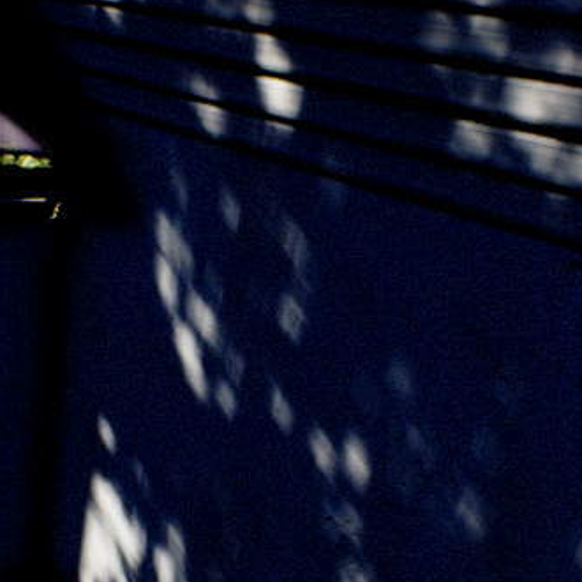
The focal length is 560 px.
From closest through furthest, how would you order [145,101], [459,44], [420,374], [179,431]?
[459,44]
[420,374]
[145,101]
[179,431]

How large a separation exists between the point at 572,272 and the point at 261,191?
1353 mm

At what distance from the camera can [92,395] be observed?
11.7 feet

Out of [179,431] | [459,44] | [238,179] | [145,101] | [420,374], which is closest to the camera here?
[459,44]

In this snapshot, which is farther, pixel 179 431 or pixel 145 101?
pixel 179 431

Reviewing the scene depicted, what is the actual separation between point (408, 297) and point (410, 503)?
0.95 meters

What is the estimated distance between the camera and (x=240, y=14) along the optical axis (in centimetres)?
267

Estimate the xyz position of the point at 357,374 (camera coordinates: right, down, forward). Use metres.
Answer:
(0.30, 0.40, 2.60)

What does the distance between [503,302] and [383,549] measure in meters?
1.31

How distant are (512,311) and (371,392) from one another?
27.5 inches

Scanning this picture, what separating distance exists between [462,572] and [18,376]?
282 centimetres

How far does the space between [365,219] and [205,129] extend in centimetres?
95

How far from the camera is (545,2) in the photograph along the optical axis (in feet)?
6.85

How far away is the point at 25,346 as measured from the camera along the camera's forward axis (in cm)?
346

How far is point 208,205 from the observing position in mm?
2890

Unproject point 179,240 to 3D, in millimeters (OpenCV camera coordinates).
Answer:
(-605, -250, 3017)

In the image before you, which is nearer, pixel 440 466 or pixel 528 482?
pixel 528 482

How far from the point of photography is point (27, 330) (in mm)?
3437

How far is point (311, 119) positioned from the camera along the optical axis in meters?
2.56

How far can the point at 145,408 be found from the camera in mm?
3330

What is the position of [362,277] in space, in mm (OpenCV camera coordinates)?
(303, -42, 2528)

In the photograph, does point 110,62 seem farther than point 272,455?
Yes

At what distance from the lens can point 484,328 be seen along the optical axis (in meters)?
2.30
